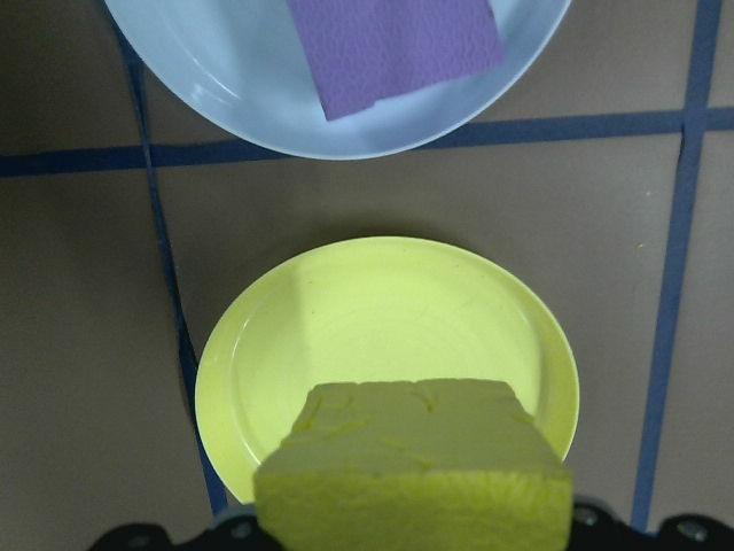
Depth estimate for pixel (x=701, y=325), please. Tell me briefly.
Answer:
The distance between the lens and pixel (x=701, y=325) is 286 mm.
Is it pixel (x=37, y=412) or pixel (x=262, y=177) that's closer to the camera? Answer in a sentence.
Answer:
Of the two, pixel (x=37, y=412) and pixel (x=262, y=177), the one nearest the camera is pixel (x=262, y=177).
distance camera pixel (x=200, y=464)
Answer in a sentence.
Answer:
Seen from the camera, pixel (x=200, y=464) lies at a depth of 323 mm.
Which has the larger distance to the camera, pixel (x=452, y=479) or pixel (x=129, y=320)? Answer in a sentence.
Answer:
Checking pixel (x=452, y=479) against pixel (x=129, y=320), the farther from the camera turns out to be pixel (x=129, y=320).
Estimate the distance from the camera to pixel (x=715, y=371). Tell me briefly.
Answer:
The camera is separated from pixel (x=715, y=371) by 296 mm.
Could you work out the distance between pixel (x=715, y=371) and pixel (x=129, y=320)? Tell me briefly.
Answer:
Pixel (x=715, y=371) and pixel (x=129, y=320) are 323 mm apart.
